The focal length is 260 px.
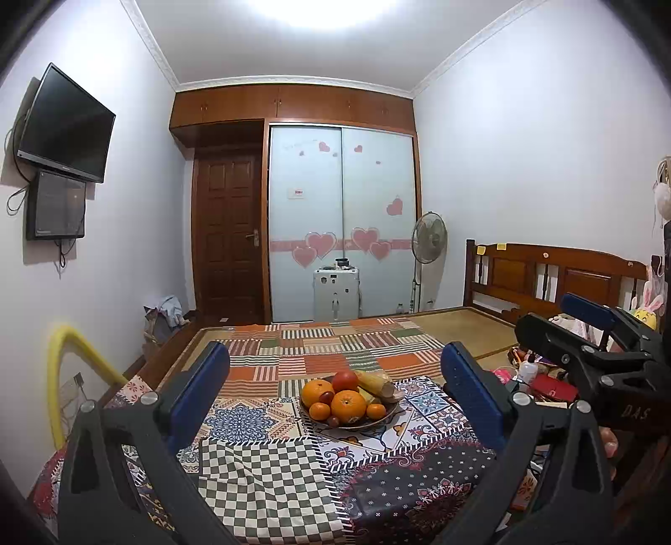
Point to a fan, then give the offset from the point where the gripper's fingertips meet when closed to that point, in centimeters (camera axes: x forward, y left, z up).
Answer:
[429,239], offset (187.0, -75.4, 28.6)

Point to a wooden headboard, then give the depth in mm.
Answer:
[545,277], 1115 mm

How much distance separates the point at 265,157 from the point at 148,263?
1413mm

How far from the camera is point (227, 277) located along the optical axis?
2.781m

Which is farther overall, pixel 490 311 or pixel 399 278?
pixel 399 278

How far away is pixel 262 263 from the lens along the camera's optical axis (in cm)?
223.4

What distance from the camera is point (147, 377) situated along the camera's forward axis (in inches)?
26.04

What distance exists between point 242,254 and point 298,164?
3.940ft

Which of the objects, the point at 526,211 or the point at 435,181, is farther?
the point at 435,181

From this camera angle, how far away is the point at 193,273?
2.699m

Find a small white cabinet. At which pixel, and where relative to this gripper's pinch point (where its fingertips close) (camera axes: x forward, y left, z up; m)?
[336, 294], offset (1.919, 0.003, -0.153)

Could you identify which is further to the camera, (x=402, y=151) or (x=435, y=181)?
(x=402, y=151)

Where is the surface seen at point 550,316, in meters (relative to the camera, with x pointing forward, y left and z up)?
(1.055, -1.189, -0.258)

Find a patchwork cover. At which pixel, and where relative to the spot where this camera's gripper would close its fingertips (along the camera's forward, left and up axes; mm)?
(336, 344), offset (1115, 2, -332)

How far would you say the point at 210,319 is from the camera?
273.7cm

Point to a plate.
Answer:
(390, 415)

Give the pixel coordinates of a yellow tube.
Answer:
[54,370]

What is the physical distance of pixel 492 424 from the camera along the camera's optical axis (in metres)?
0.066

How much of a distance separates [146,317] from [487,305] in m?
2.587

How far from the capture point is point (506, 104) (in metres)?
1.180

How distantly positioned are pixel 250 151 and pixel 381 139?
1.511 meters

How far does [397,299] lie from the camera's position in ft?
8.376

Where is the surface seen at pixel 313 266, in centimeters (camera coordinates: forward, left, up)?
(238.2, 20.9, 3.3)
